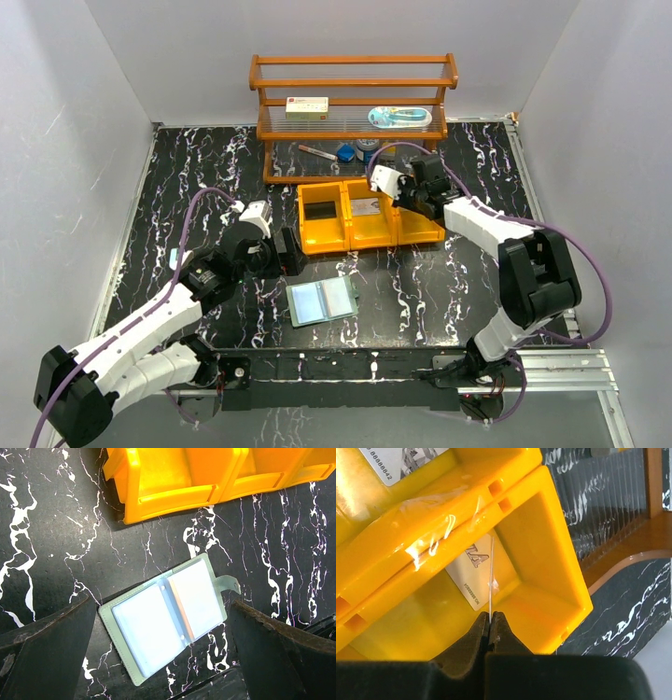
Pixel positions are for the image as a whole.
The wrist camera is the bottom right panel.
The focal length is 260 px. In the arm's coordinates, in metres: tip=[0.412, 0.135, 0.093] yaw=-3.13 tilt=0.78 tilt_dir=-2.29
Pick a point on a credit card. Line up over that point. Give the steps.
Credit card: at (491, 578)
Spot straight below the gripper: (441, 584)
Gap right in the image ≈ 0.045 m
Gap up in the image ≈ -0.003 m
Image right, in the arm's axes = (cos(yaw), sin(yaw)) = (cos(-3.13), sin(-3.13)) = (-1.000, -0.012)
Image up, in the arm's axes = (-sin(yaw), cos(yaw)) = (0.012, -1.000)
Move = gap right × image right + gap up × image up = 0.045 × (-1.000, -0.012) + (-0.003) × (0.012, -1.000) = (-0.045, 0.002) m
New position = tip + move = (0.412, 0.135) + (-0.045, 0.002) = (0.367, 0.137) m
Length of the move = √((-0.045)² + 0.002²) = 0.045 m
Lined up to begin with (within 0.02 m)? 0.045 ≥ 0.02, so no
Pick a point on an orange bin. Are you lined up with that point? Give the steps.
Orange bin: at (537, 529)
Spot straight below the gripper: (441, 584)
Gap right in the image ≈ 0.047 m
Gap up in the image ≈ 0.044 m
Image right, in the arm's axes = (cos(yaw), sin(yaw)) = (cos(-3.13), sin(-3.13)) = (-1.000, -0.012)
Image up, in the arm's axes = (-sin(yaw), cos(yaw)) = (0.012, -1.000)
Move = gap right × image right + gap up × image up = 0.047 × (-1.000, -0.012) + 0.044 × (0.012, -1.000) = (-0.046, -0.045) m
New position = tip + move = (0.412, 0.135) + (-0.046, -0.045) = (0.366, 0.090) m
Length of the move = √((-0.046)² + (-0.045)²) = 0.064 m
Lined up (within 0.02 m)? 0.064 ≥ 0.02, so no
